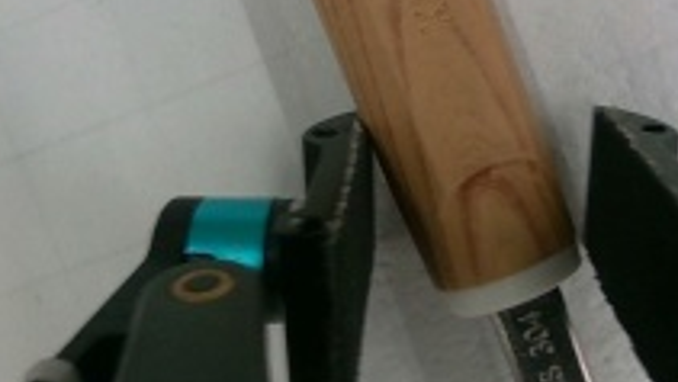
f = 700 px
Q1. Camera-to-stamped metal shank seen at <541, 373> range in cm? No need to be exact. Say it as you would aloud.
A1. Ten centimetres

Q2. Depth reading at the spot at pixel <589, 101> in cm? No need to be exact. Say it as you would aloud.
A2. Ten centimetres

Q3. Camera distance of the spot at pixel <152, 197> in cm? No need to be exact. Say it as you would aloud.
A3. Twelve centimetres

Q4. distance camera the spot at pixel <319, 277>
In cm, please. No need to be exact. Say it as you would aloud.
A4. Seven centimetres

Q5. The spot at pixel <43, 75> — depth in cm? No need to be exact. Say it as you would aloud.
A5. Twelve centimetres

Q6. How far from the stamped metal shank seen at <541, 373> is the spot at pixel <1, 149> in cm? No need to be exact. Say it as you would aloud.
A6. Nine centimetres

